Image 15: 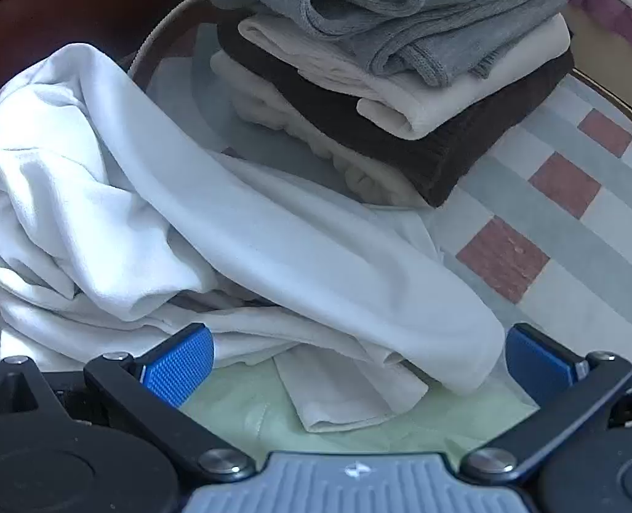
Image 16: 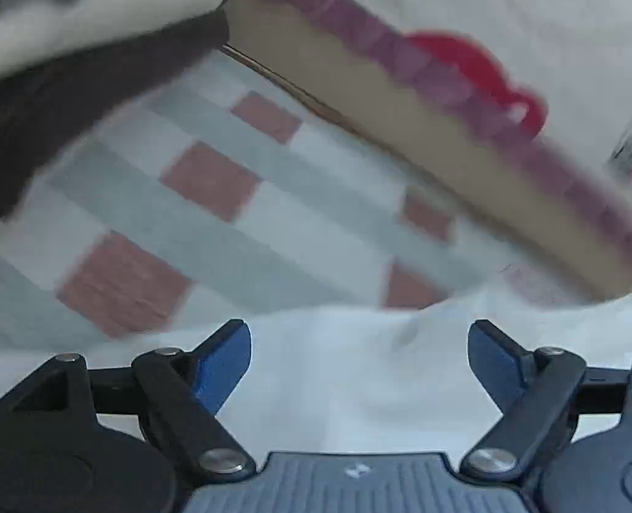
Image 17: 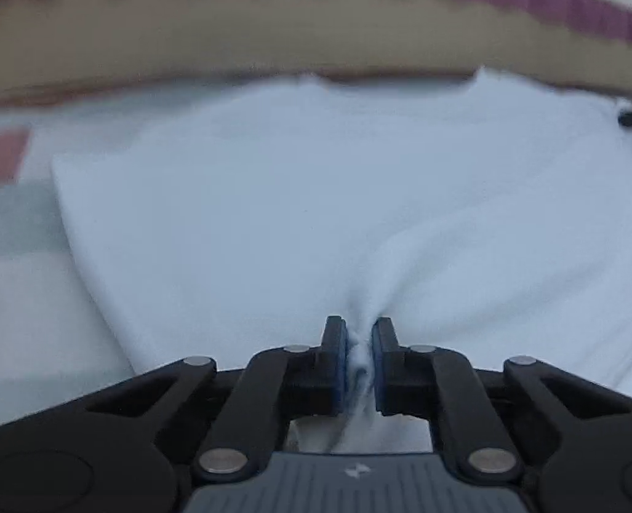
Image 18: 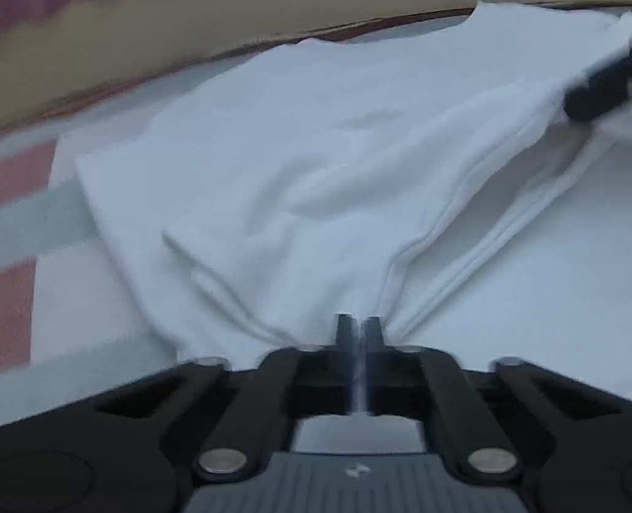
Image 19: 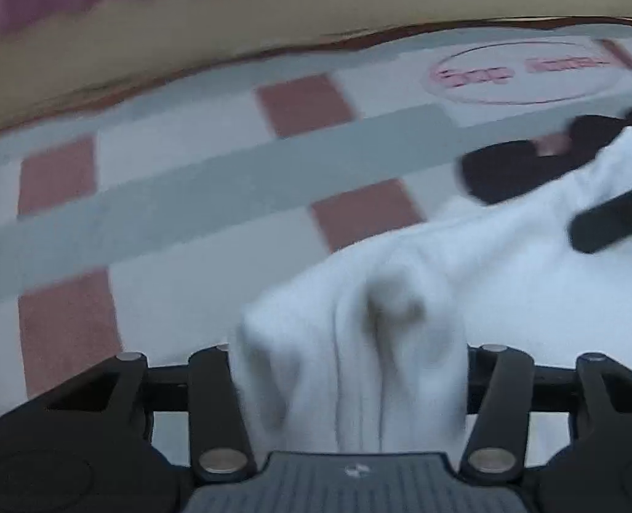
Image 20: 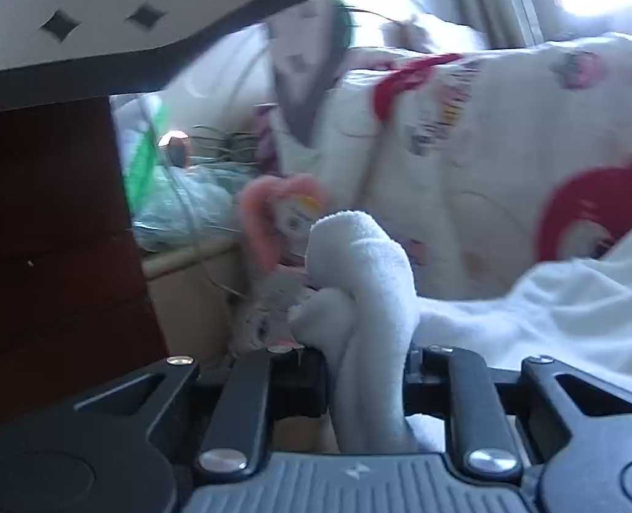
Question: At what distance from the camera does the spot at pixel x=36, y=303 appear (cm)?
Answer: That's 28 cm.

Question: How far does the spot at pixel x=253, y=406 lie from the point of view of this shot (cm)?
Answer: Around 8 cm.

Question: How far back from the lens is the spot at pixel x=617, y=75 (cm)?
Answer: 45 cm.

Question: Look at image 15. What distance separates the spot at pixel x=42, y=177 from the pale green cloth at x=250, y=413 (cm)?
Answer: My estimate is 21 cm.

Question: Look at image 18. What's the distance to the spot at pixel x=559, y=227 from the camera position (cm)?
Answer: Around 21 cm.

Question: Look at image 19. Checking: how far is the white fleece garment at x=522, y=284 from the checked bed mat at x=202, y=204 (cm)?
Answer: Just about 17 cm.

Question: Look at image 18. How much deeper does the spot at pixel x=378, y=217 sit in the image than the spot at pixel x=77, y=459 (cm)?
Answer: Estimated 14 cm.

